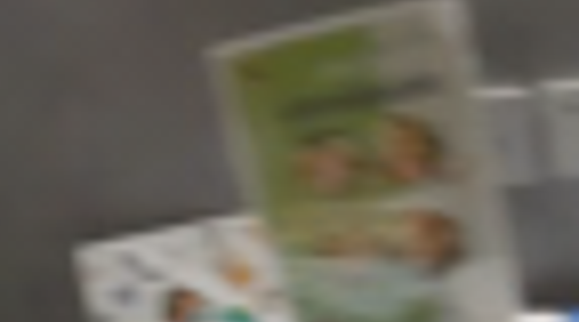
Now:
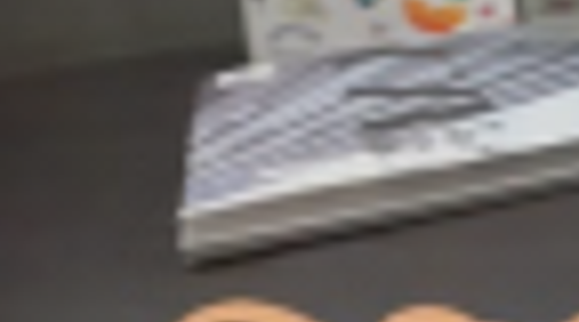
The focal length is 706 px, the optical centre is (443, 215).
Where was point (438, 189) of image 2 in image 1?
out of view
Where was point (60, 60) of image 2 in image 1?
out of view
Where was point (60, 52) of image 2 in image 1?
out of view
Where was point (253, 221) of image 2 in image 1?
out of view
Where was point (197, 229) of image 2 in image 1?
out of view
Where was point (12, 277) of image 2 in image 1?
out of view
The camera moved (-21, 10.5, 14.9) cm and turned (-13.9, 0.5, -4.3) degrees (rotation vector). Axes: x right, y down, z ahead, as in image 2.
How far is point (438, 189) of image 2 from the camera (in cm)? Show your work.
Same point in image 1: out of view, so can't triangulate
Estimated depth ≈ 34.9 cm
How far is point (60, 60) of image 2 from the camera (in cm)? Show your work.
Same point in image 1: out of view, so can't triangulate
Estimated depth ≈ 61.9 cm
